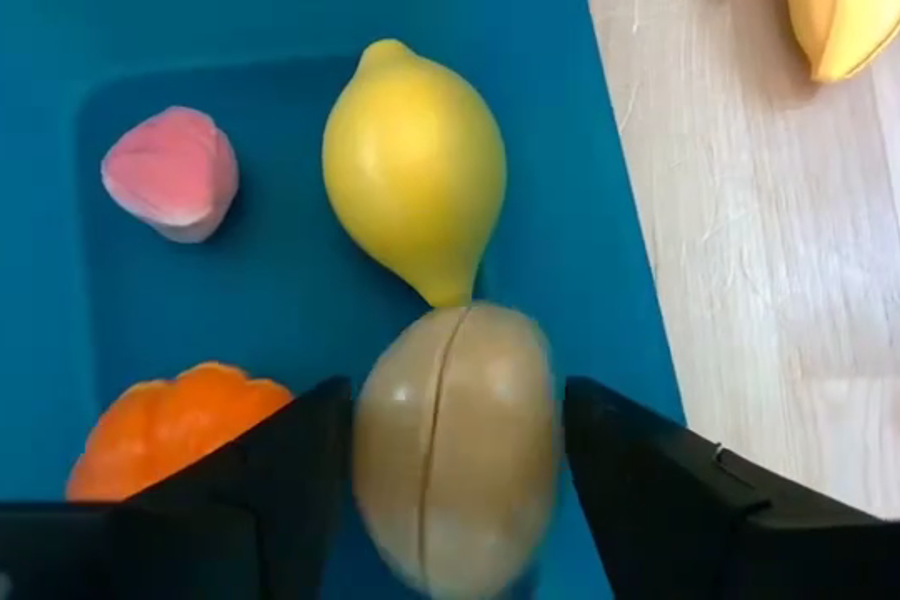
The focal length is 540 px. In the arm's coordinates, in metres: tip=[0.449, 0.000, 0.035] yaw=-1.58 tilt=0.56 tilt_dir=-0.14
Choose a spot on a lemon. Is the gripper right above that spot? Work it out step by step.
Lemon: pixel (414, 167)
Going straight down, the gripper lands at: (459, 400)
Offset right in the picture: about -0.009 m
Offset up in the picture: about 0.048 m
Picture right, in the arm's axes = (cos(yaw), sin(yaw)) = (cos(-1.58), sin(-1.58)) = (-0.009, -1.000)
Picture up, in the arm's axes = (-sin(yaw), cos(yaw)) = (1.000, -0.009)
Move = offset right * picture right + offset up * picture up = -0.009 * (-0.009, -1.000) + 0.048 * (1.000, -0.009) = (0.048, 0.009) m
Target = tip + move = (0.449, 0.000) + (0.048, 0.009) = (0.497, 0.009) m
Length of the move = sqrt(0.048^2 + 0.009^2) = 0.049 m
Lined up (within 0.02 m)? 0.049 >= 0.02, so no
